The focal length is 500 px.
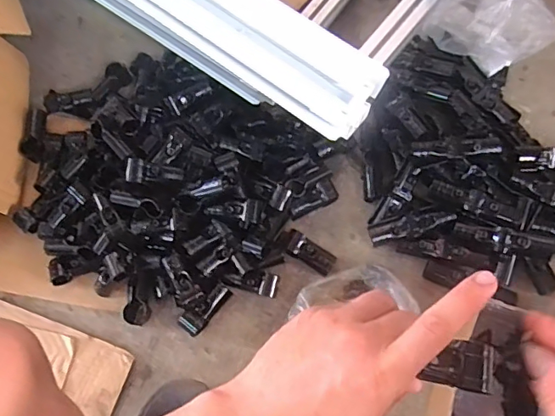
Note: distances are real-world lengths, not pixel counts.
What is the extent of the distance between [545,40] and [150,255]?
701 mm

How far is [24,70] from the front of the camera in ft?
2.767

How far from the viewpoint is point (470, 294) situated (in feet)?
0.993

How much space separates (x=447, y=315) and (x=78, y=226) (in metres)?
0.606

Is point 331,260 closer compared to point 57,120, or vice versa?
point 331,260

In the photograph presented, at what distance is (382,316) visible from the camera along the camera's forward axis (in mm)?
329

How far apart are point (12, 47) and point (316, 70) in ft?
1.776

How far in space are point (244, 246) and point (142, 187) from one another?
172mm

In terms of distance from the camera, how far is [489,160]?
76.9 centimetres

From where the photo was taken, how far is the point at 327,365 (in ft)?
0.976

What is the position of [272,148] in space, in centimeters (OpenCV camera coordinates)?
(-0.7, -9.4, 78.7)

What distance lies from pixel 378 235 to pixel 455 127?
0.233 meters

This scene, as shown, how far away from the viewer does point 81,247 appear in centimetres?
71.6

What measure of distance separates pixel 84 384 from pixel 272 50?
534mm

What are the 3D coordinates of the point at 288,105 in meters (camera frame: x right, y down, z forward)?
(0.014, -0.133, 0.645)

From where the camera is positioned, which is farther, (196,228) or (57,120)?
(57,120)

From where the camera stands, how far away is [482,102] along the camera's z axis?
0.814 meters

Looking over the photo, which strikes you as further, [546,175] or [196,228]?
[546,175]

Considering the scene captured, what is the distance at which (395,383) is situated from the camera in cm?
28.9

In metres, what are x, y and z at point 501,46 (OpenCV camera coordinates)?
(0.368, -0.265, 0.814)

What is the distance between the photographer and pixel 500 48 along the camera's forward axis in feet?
2.679
